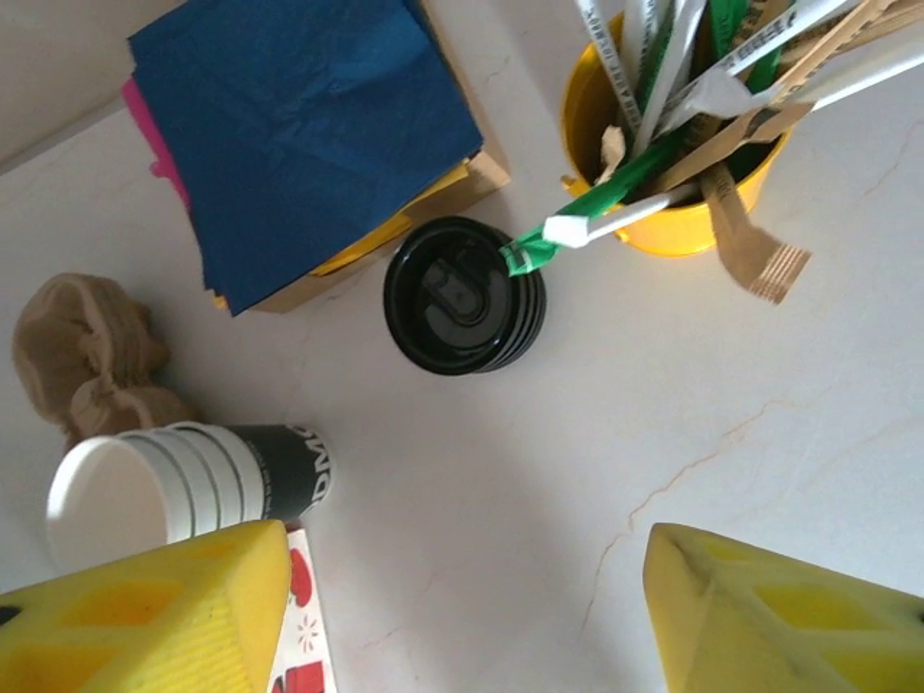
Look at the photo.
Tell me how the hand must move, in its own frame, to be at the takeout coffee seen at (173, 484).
5.6 in to the left; 4.4 in down; 5.7 in forward.
